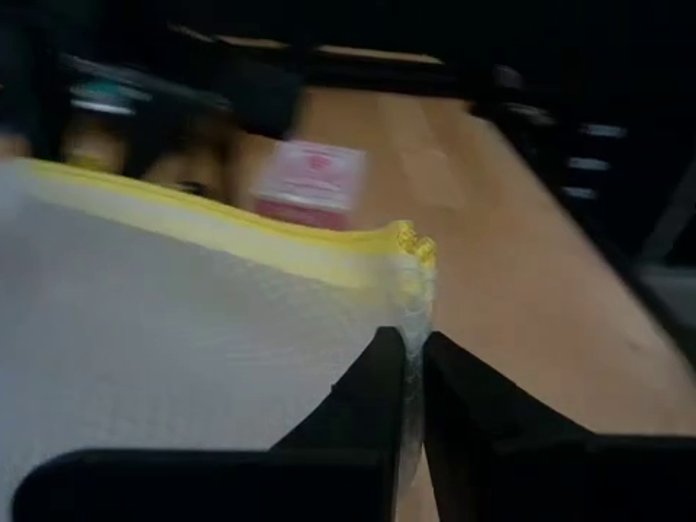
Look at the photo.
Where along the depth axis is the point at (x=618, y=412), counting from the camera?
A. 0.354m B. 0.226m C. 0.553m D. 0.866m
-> B. 0.226m
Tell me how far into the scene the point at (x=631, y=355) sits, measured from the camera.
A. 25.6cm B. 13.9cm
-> A. 25.6cm
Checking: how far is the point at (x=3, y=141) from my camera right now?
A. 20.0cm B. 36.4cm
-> B. 36.4cm
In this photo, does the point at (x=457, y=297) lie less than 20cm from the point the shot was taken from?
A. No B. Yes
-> A. No
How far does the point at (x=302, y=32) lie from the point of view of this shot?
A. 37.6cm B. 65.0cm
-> B. 65.0cm
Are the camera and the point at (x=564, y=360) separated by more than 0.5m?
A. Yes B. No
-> B. No
